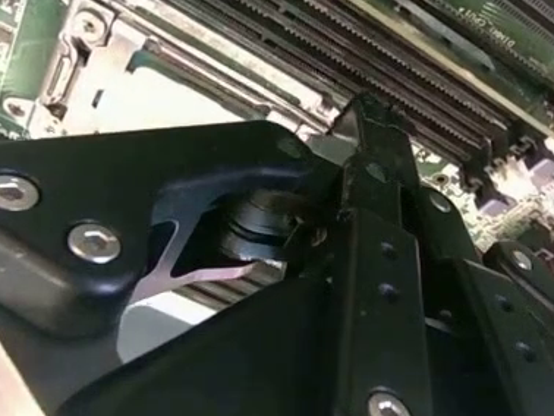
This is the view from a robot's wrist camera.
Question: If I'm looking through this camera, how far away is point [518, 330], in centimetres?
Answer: 8.4 centimetres from the camera.

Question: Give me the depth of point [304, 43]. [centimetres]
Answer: Point [304, 43] sits about 15.5 centimetres away.

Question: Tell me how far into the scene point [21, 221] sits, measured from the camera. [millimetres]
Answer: Depth: 71 millimetres.

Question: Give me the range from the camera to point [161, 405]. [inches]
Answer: 2.5 inches, roughly.

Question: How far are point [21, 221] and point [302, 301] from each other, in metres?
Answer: It comes to 0.037 metres.

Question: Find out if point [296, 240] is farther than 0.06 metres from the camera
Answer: Yes.

